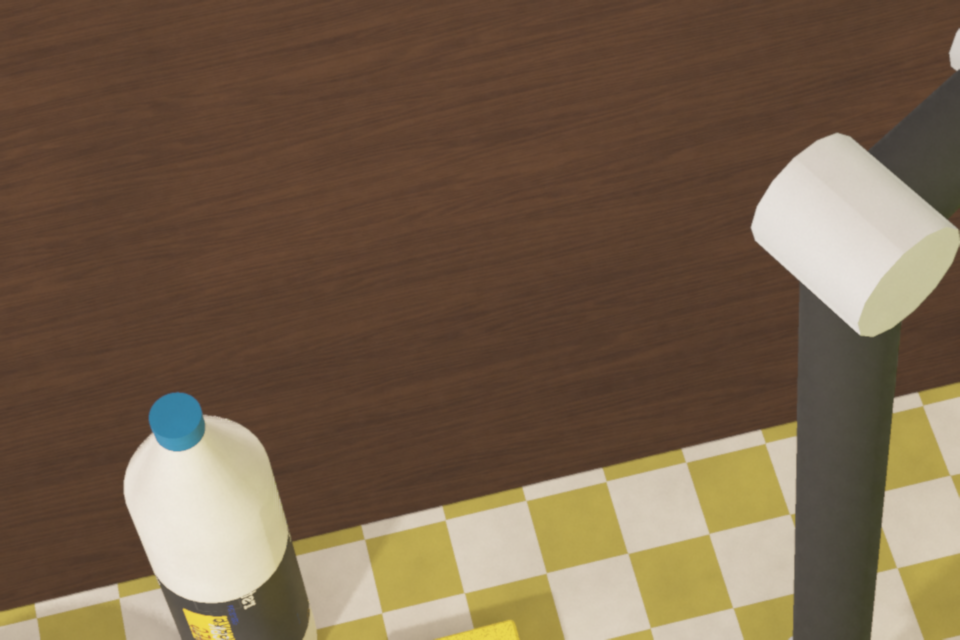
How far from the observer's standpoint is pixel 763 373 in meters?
2.40

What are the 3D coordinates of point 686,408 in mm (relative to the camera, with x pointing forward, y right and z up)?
(2382, 207, -89)

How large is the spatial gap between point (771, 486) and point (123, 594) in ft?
1.49

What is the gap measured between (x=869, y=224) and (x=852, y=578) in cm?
34.4

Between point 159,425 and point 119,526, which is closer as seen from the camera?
point 159,425

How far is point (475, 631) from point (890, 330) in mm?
600

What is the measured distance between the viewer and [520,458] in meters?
2.36

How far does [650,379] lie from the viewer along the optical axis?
240.2 centimetres

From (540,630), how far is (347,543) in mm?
150

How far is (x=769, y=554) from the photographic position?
1.63 meters

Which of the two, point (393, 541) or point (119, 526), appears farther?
point (119, 526)

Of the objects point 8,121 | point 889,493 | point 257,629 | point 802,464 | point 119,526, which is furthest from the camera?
point 8,121

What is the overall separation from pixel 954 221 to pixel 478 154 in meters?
0.51

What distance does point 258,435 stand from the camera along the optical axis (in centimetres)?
239.5

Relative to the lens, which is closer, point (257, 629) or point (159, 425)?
point (159, 425)

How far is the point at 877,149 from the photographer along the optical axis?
1.02m

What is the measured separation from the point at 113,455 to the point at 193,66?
1.620ft

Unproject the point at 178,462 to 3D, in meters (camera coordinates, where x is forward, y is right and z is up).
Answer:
(1.365, -0.173, -0.082)

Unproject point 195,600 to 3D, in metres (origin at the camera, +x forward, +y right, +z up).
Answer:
(1.461, -0.175, -0.173)

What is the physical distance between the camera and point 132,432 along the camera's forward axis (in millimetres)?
2406

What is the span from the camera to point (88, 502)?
2366 millimetres

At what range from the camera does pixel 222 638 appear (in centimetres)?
150.6

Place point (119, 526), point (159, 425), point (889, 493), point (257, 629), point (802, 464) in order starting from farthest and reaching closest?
point (119, 526) > point (889, 493) > point (257, 629) > point (159, 425) > point (802, 464)
